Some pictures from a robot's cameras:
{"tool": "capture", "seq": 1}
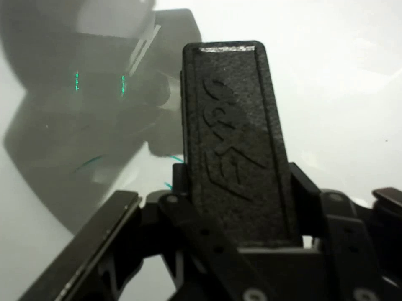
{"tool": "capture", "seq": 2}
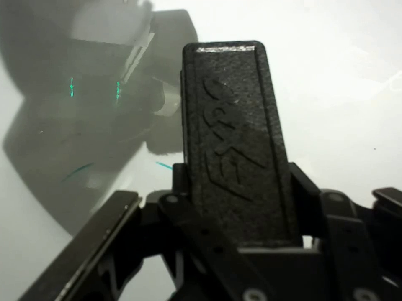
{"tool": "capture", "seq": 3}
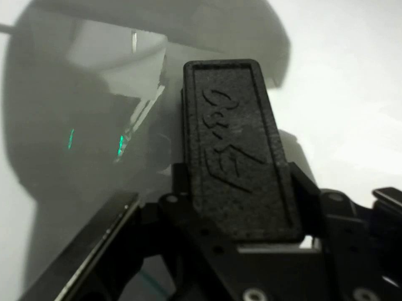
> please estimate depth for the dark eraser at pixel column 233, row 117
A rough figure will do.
0.16 m.
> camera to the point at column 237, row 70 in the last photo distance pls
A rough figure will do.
0.18 m.
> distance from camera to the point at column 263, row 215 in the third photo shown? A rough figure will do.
0.14 m.
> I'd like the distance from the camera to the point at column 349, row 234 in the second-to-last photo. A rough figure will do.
0.10 m.
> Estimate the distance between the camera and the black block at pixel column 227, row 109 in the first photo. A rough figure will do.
0.16 m.
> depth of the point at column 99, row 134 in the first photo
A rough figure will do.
0.27 m.
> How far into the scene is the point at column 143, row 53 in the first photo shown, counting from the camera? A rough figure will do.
0.29 m.
